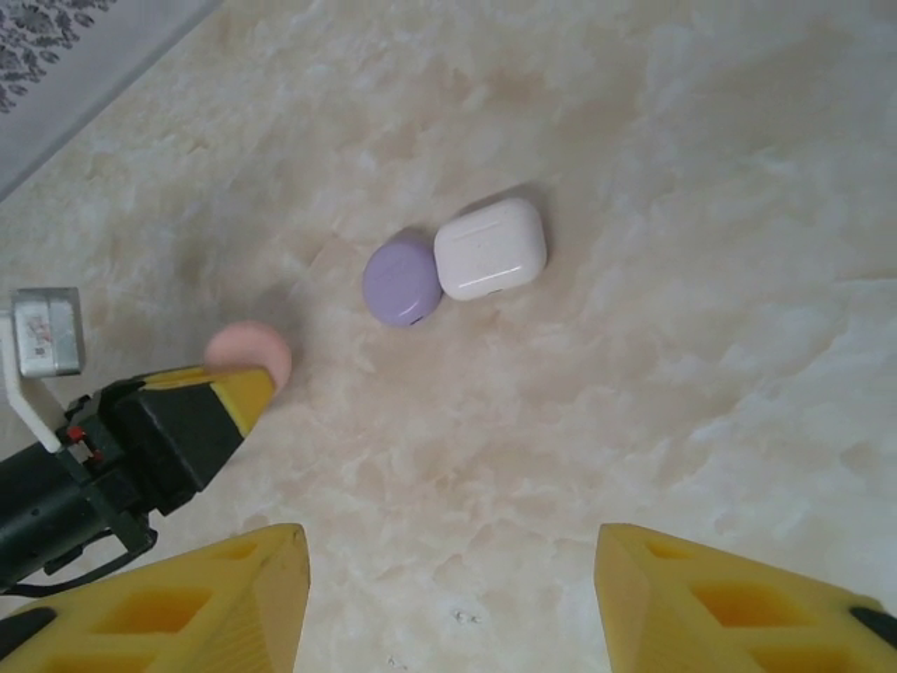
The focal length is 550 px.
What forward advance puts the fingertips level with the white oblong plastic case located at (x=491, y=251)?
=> Looks like 0.200 m.
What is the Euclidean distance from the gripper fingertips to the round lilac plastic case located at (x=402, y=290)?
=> roughly 0.218 m
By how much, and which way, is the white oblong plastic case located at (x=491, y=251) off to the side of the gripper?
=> 0.021 m to the right or so.
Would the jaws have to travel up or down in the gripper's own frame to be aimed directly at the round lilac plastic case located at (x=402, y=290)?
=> It's down.
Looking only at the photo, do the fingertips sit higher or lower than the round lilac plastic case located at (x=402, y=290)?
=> In the photo, the fingertips appear lower than the round lilac plastic case located at (x=402, y=290).
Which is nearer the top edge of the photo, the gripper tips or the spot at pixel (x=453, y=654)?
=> The gripper tips are nearer the top of the photo than the spot at pixel (x=453, y=654).
